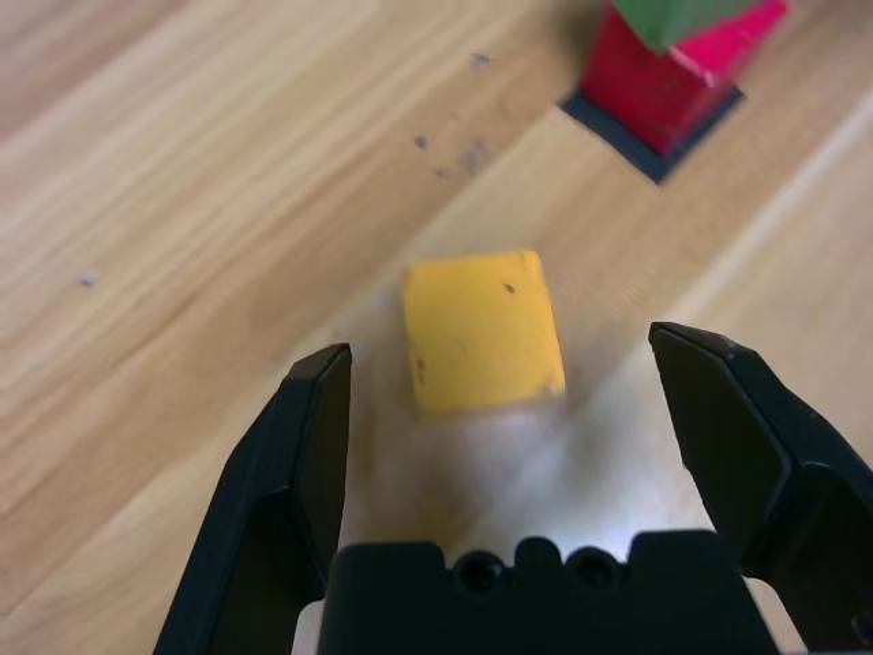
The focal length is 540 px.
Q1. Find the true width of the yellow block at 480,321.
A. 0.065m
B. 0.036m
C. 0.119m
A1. B

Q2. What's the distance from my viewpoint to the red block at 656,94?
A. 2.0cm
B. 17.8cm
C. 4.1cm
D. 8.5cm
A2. B

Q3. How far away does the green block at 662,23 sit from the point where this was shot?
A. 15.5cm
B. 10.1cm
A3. A

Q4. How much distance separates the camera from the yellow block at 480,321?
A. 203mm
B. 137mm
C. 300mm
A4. B

